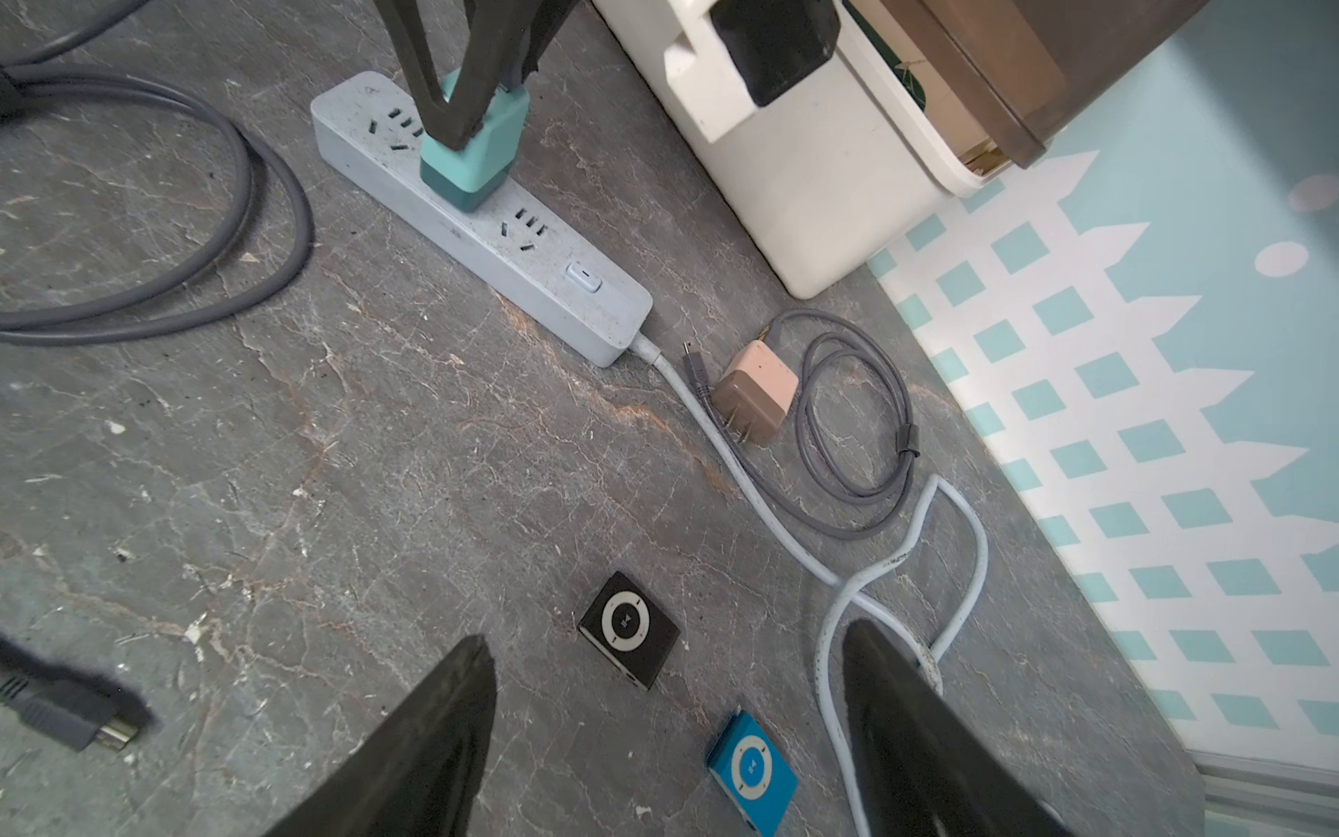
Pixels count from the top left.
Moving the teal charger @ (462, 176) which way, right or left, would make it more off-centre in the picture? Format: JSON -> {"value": "left"}
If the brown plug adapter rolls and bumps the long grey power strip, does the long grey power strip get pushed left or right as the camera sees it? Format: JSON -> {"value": "left"}
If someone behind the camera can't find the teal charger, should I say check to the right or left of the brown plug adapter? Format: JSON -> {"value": "left"}
